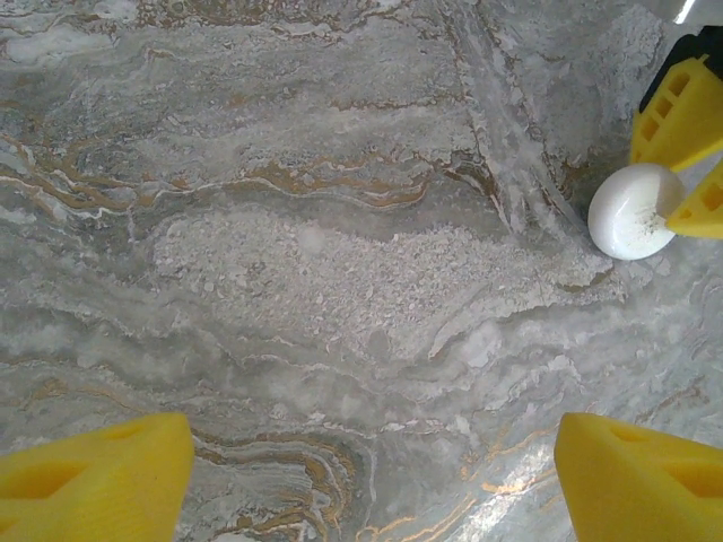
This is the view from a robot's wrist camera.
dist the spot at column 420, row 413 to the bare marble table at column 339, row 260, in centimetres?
Looks like 7.6 centimetres.
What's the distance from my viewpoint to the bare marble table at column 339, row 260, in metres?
Close to 0.199 metres.
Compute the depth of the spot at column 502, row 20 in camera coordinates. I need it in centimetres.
About 25.9 centimetres.
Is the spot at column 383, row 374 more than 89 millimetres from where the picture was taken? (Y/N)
Y
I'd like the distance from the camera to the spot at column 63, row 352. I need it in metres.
Maybe 0.162 metres.
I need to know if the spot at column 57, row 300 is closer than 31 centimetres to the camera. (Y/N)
Y
